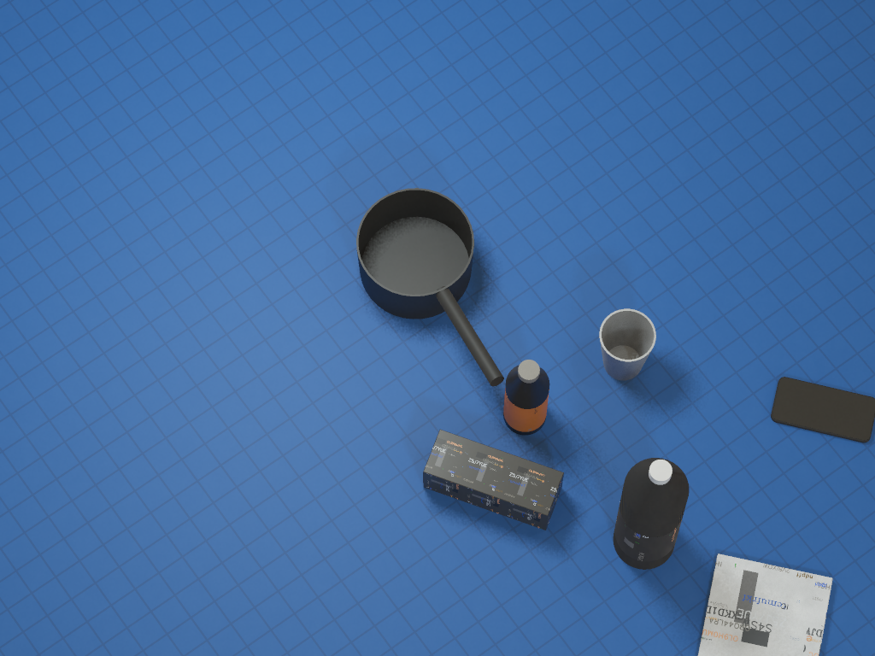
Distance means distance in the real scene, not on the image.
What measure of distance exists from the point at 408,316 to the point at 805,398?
0.587 metres

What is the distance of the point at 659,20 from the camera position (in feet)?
13.959

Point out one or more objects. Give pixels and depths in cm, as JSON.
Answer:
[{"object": "bottle", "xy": [650, 512], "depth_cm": 371.3}, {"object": "cup", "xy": [626, 342], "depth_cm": 404.8}]

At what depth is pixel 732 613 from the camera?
12.802 feet

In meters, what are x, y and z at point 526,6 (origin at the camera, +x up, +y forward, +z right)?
(0.492, 4.263, 0.136)

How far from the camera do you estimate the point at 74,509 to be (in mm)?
3968

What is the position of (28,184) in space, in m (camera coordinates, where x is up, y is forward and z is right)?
(0.214, 4.153, -0.609)

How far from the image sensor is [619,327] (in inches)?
157.71

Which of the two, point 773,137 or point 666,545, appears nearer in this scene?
point 666,545

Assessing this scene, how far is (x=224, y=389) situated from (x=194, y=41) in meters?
0.567

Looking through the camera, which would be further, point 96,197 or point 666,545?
point 96,197

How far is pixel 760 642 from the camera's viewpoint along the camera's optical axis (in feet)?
12.753

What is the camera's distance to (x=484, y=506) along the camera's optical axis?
395.6 centimetres

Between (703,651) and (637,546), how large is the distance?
0.181 m

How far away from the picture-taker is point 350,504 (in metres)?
3.972

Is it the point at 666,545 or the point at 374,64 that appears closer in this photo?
the point at 666,545

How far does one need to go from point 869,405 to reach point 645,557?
1.364 feet

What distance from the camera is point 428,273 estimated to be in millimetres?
4097
